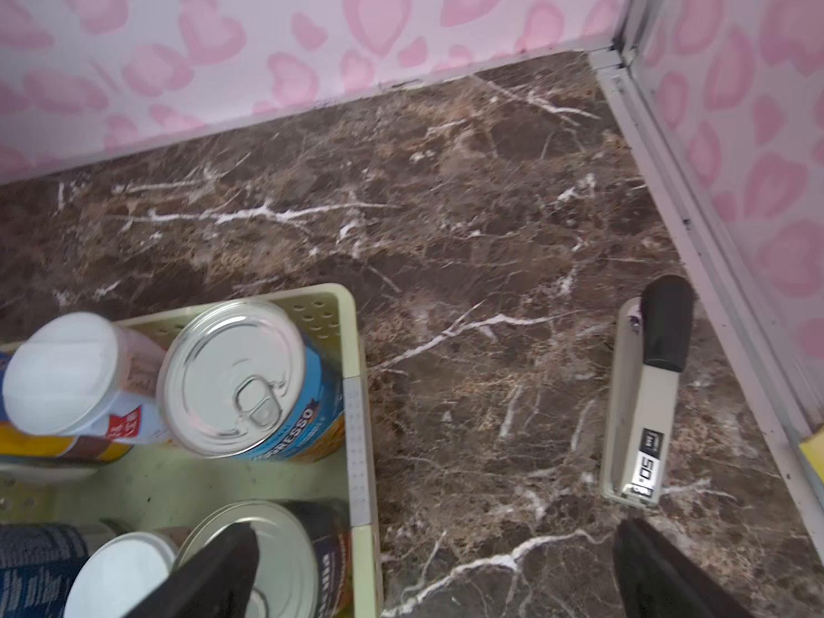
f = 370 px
- Give the depth of the pale green basket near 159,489 relative to the camera. Roughly is fine.
- 12 inches.
- Sideways move to line up with the pale green basket, please. Roughly is fine.
- Left 9 inches.
- How far am I from the blue soup can near 248,383, measured at the fingertips? Roughly is fine.
- 6 inches.
